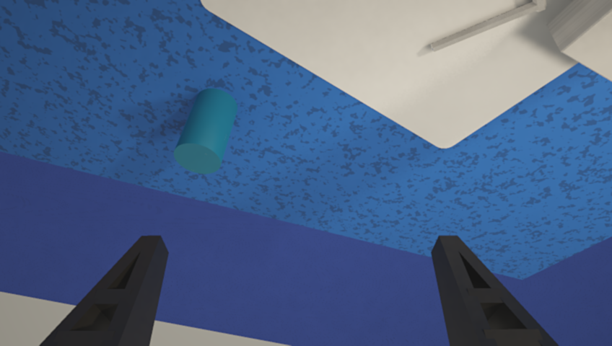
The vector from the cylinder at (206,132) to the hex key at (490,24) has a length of 25.9 cm.
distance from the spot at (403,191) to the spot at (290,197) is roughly 15.5 cm
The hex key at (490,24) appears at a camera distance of 30.6 cm.
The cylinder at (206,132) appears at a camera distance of 36.0 cm.
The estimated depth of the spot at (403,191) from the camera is 50.3 cm.
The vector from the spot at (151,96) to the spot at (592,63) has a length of 40.3 cm.
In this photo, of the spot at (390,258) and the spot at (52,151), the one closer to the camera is the spot at (52,151).
